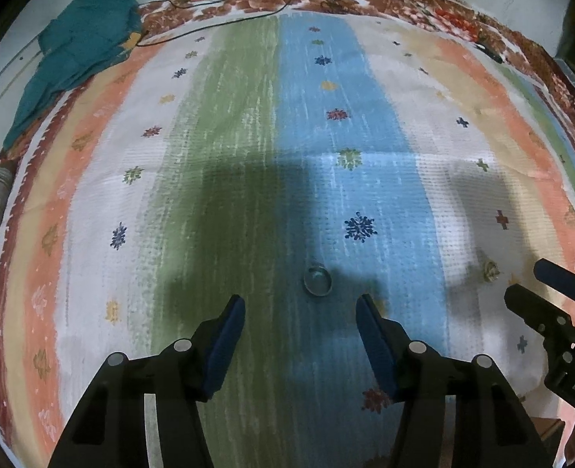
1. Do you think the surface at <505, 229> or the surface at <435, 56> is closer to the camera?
surface at <505, 229>
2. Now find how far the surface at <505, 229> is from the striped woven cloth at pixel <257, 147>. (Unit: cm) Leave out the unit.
23.3
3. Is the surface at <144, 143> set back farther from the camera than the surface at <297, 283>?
yes
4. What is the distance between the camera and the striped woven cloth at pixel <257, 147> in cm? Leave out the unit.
19.1
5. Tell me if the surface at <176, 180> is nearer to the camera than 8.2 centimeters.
no
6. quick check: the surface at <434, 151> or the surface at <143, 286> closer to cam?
surface at <143, 286>
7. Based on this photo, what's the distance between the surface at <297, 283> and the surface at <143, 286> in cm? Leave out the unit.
10.9
